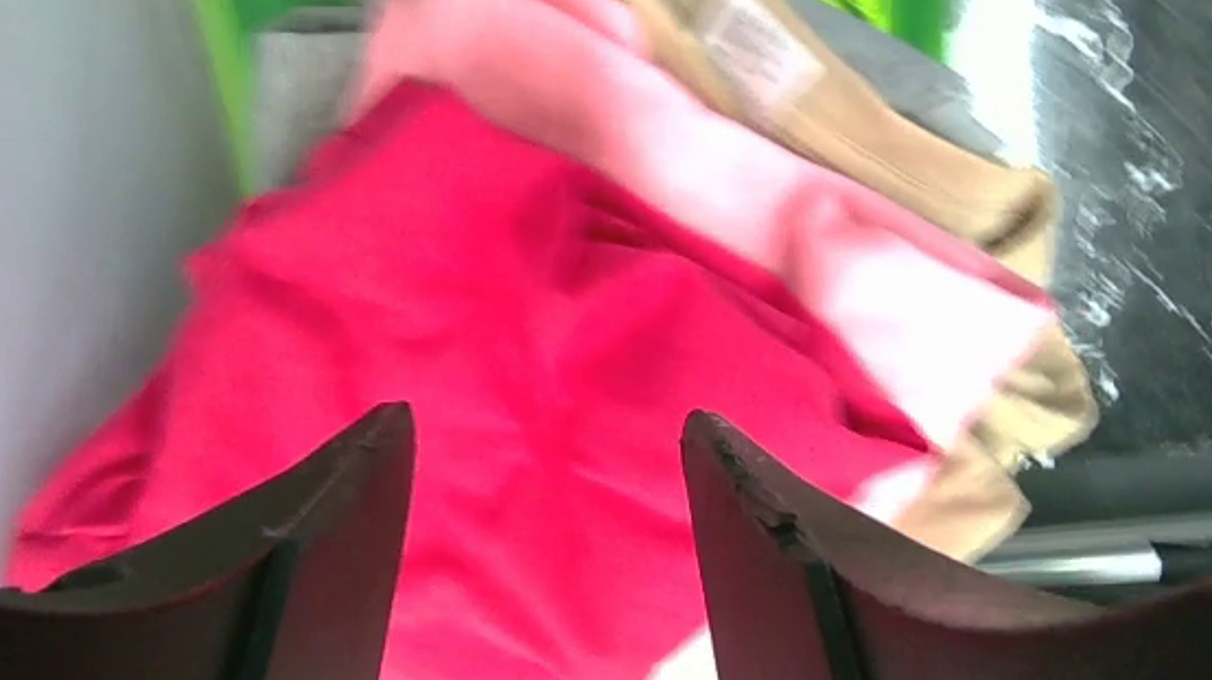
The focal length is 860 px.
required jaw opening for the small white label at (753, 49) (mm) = 18
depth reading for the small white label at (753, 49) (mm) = 214
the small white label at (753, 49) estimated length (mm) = 32
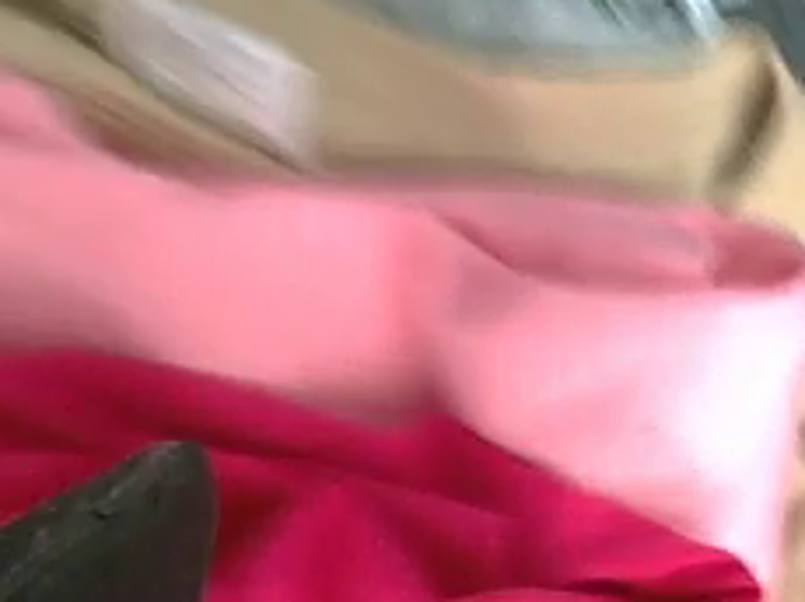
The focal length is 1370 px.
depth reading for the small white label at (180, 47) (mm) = 208
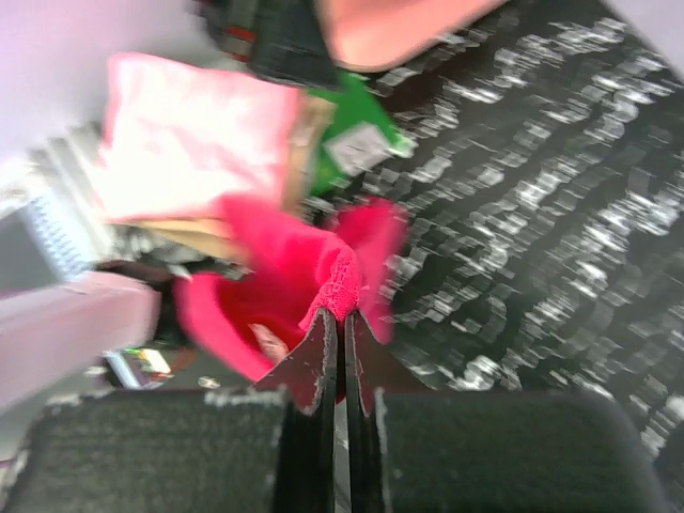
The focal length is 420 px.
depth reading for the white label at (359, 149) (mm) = 560
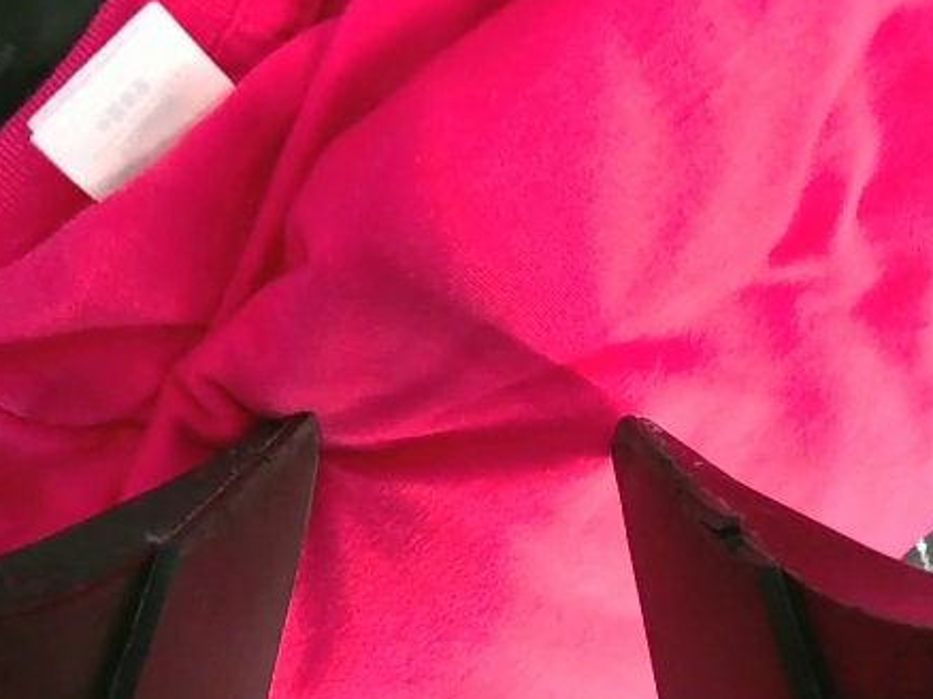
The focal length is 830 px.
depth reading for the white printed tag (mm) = 118
